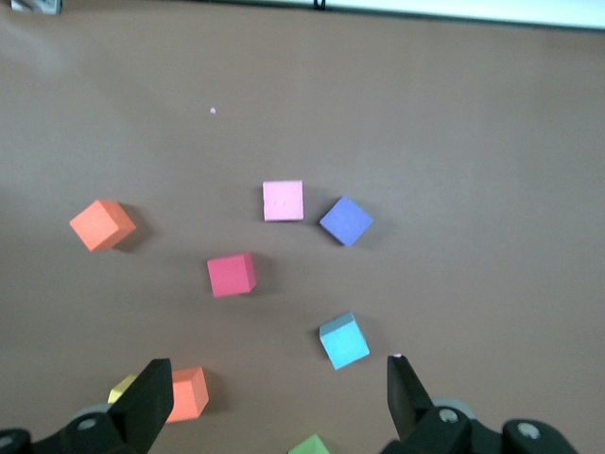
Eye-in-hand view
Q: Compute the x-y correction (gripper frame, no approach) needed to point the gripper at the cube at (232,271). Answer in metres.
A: 0.099 left, then 0.056 down
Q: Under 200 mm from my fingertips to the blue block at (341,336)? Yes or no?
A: no
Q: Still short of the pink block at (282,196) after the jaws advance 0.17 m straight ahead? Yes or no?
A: yes
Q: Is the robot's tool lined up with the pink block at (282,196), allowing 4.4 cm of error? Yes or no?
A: no
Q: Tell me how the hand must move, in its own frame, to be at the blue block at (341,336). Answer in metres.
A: 0.073 right, then 0.155 down, then 0.392 forward
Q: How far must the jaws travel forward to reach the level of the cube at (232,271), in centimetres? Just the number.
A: 40.8
